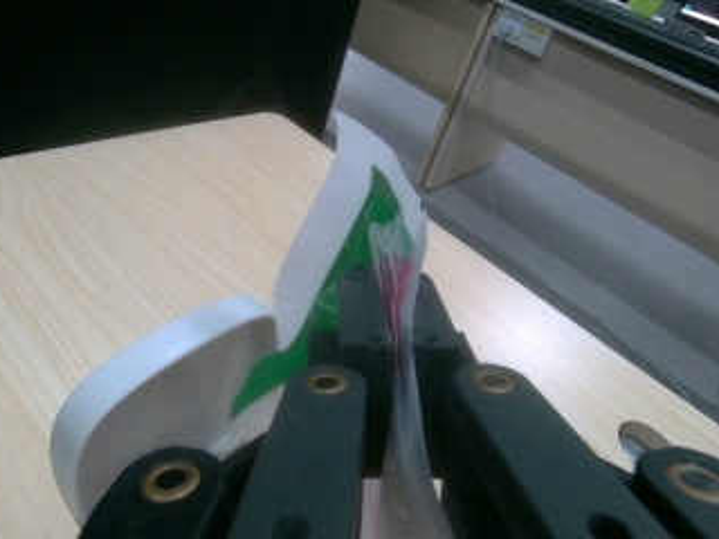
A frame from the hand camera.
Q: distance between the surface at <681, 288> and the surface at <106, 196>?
2158 millimeters
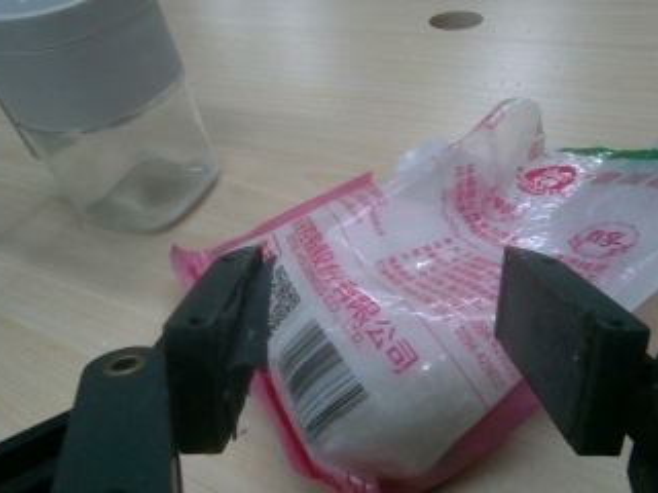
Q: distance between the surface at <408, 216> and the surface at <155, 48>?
146 millimeters
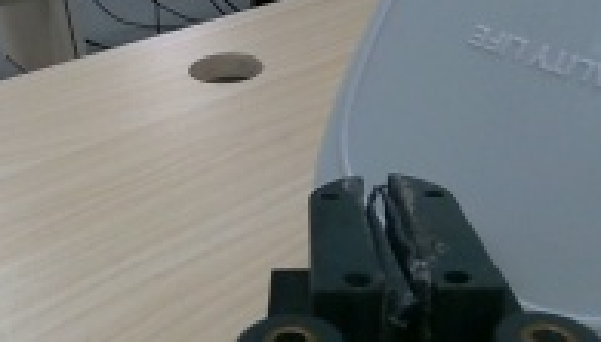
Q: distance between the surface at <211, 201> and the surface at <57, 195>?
76 millimeters
